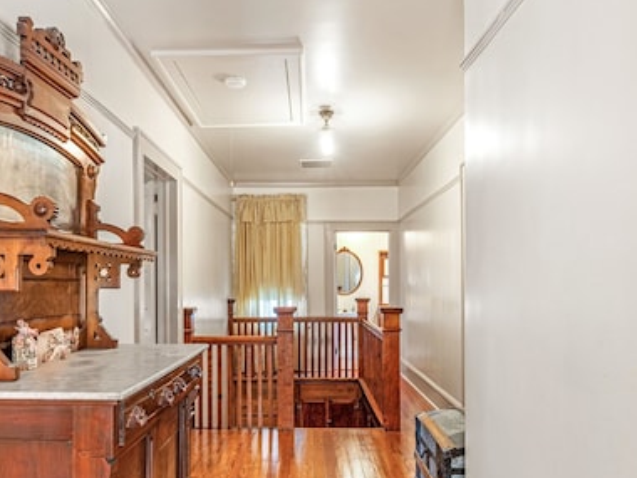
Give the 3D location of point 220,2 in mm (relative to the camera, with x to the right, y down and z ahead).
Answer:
(-529, -1239, 2871)

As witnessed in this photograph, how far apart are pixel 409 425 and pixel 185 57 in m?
3.53

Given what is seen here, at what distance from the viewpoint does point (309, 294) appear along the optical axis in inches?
303

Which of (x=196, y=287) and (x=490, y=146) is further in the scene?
(x=196, y=287)

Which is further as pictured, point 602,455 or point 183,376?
point 183,376

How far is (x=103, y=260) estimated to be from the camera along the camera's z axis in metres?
2.46

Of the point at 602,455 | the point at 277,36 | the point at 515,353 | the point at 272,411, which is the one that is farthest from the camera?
the point at 272,411

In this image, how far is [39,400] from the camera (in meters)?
1.42

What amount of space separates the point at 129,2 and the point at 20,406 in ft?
7.35

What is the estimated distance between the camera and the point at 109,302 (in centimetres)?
289

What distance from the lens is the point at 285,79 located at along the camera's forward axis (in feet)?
12.1

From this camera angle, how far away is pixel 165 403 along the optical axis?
189 centimetres

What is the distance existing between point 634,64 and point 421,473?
2.57 meters

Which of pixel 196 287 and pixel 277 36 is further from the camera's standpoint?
pixel 196 287

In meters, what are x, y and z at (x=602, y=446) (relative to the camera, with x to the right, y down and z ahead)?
(0.66, 0.49, 1.23)

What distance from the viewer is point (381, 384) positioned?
4.59 m

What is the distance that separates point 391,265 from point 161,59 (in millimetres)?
5153

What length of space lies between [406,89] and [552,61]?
2.73m

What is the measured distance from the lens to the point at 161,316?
4268mm

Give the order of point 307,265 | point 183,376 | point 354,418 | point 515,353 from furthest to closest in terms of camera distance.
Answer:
point 307,265, point 354,418, point 183,376, point 515,353

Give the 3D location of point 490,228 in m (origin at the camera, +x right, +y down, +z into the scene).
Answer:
(0.65, -0.03, 2.07)

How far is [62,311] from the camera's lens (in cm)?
216

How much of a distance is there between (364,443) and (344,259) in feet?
21.6
